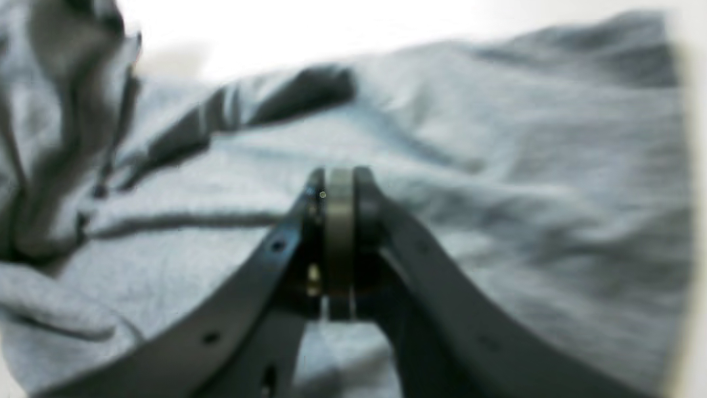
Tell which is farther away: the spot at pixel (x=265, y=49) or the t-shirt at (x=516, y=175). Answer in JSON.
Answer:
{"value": "spot at pixel (x=265, y=49)"}
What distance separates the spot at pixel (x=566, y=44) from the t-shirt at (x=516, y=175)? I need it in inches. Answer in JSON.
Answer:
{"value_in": 3.1}
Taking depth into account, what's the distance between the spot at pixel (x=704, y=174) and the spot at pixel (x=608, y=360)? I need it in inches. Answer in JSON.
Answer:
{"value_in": 3.4}
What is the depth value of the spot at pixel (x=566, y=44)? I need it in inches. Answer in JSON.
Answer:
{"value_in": 7.5}
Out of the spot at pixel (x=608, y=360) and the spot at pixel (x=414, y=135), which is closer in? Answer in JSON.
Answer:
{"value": "spot at pixel (x=608, y=360)"}
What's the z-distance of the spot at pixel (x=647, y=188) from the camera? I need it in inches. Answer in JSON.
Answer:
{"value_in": 6.1}
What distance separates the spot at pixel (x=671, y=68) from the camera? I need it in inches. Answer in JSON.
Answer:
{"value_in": 6.7}
